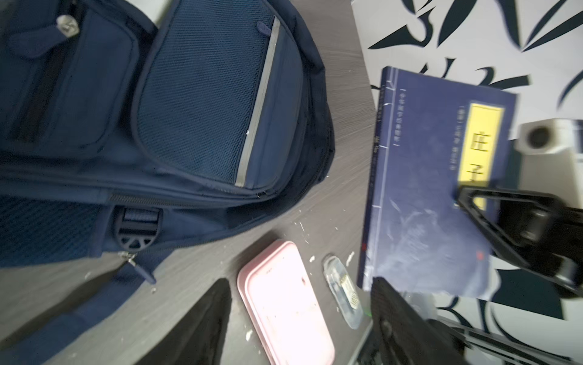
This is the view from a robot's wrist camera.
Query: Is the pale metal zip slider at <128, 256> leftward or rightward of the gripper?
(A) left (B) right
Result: (A) left
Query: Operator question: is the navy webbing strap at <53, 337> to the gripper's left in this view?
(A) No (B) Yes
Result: (B) Yes
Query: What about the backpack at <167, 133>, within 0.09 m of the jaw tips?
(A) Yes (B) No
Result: (B) No
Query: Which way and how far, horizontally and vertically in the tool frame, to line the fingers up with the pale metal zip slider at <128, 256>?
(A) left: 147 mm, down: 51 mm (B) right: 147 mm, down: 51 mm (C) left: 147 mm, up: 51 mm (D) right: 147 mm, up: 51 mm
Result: (A) left: 147 mm, down: 51 mm
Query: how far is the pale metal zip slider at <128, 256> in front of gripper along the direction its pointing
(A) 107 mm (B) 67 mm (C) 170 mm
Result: (B) 67 mm
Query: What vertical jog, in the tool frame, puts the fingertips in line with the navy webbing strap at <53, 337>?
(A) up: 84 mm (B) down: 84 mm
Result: (B) down: 84 mm
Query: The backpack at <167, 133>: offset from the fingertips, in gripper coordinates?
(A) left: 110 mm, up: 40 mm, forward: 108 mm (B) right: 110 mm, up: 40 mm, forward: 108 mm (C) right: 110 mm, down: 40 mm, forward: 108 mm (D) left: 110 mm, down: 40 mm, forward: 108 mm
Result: (A) left: 110 mm, up: 40 mm, forward: 108 mm
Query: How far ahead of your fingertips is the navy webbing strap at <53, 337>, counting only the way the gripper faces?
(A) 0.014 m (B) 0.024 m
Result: (B) 0.024 m
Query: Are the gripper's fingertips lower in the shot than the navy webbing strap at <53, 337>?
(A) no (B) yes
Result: (A) no
